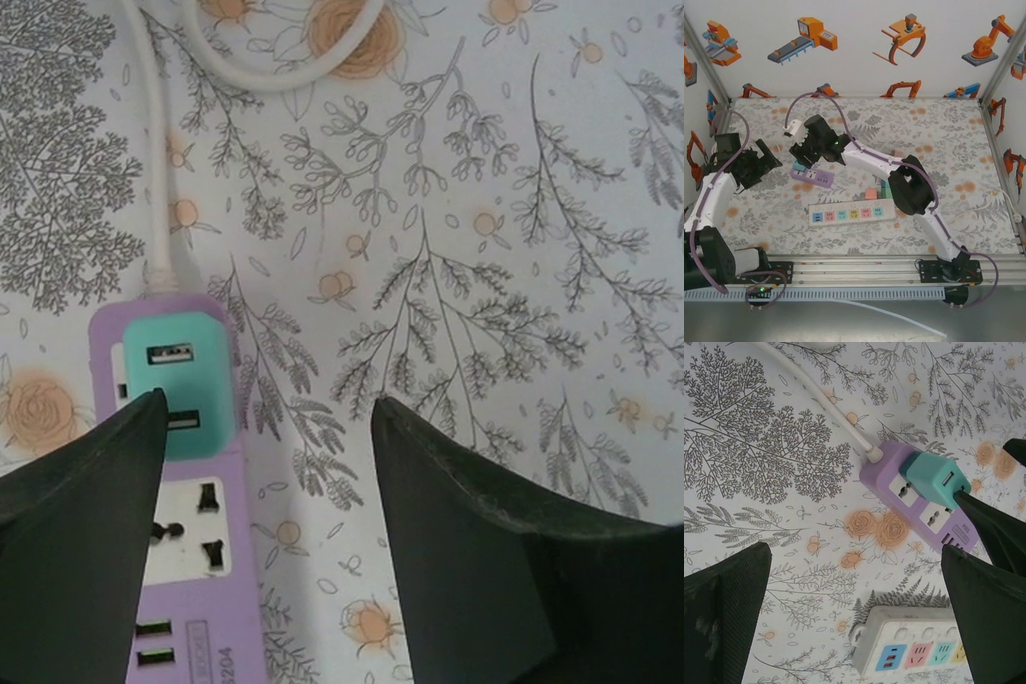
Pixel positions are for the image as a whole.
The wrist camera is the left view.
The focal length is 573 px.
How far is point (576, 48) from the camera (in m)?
0.243
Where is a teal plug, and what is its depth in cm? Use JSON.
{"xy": [178, 384], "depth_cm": 15.3}
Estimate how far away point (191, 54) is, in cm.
23.8
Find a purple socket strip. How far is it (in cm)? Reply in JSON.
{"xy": [180, 545], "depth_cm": 19.4}
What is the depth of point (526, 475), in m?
0.230
